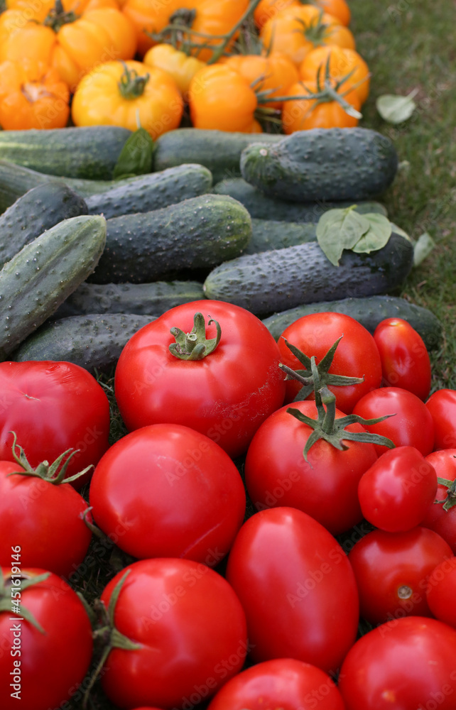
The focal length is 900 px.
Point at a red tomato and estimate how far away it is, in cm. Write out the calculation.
Pixel: (203, 381)
Opposite edges: (115, 375), (283, 375)
Apparent size = 283 - 115 = 168 px
True size: about 8.3 cm
Depth = focal length * true size / apparent size = 900 * 8.3 / 168 = 44.5 cm
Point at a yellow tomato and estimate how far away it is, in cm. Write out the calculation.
Pixel: (128, 99)
Opposite edges: (75, 93), (182, 103)
Apparent size = sqrt((182 - 75)^2 + (103 - 93)^2) = 107 px
True size: about 7.9 cm
Depth = focal length * true size / apparent size = 900 * 7.9 / 107 = 66.4 cm
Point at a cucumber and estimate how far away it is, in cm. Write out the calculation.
Pixel: (308, 276)
Opposite edges: (203, 287), (412, 263)
Apparent size = sqrt((412 - 203)^2 + (287 - 263)^2) = 210 px
True size: about 13.1 cm
Depth = focal length * true size / apparent size = 900 * 13.1 / 210 = 56.1 cm
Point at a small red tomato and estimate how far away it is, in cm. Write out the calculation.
Pixel: (398, 489)
Opposite edges: (377, 527), (418, 451)
Apparent size = sqrt((418 - 377)^2 + (527 - 451)^2) = 86 px
True size: about 3.8 cm
Depth = focal length * true size / apparent size = 900 * 3.8 / 86 = 39.8 cm
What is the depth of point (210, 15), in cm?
72.5
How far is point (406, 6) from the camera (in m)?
0.896
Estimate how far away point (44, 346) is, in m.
0.499
